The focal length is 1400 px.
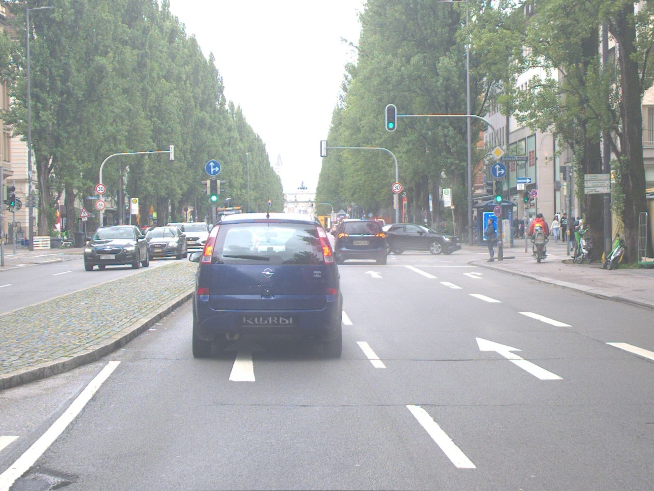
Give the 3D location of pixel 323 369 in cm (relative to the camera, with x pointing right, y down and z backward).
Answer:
(-4, 129, -1466)

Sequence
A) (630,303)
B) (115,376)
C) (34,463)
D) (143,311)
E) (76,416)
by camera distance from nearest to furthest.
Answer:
(34,463) < (76,416) < (115,376) < (143,311) < (630,303)

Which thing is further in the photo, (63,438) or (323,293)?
(323,293)

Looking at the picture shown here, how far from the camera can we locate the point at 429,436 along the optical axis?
1007 centimetres

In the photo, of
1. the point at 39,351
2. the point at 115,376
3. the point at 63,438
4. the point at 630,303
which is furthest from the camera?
the point at 630,303

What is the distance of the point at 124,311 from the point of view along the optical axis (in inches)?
843

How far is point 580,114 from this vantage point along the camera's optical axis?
140 feet

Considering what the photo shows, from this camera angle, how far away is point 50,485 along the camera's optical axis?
26.8 ft

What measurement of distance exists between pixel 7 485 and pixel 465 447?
313cm

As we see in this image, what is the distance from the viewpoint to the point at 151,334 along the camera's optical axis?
59.8 ft

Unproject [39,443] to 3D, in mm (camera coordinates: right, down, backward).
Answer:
(-1990, 1359, -9651)

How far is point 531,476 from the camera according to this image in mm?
8526

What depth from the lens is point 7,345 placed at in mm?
15850

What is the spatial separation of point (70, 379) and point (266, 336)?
2.18 m

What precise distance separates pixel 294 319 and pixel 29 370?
2.85 m

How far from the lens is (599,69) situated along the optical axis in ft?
159

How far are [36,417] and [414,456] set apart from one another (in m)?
3.34

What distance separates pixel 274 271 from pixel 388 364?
1.63 metres

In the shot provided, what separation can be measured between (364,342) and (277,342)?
2.98 metres

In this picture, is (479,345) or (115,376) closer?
(115,376)

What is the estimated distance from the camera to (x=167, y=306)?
2260 cm

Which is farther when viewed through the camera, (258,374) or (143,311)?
(143,311)

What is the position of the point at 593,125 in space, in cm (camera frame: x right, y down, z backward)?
(929, -416, -4891)
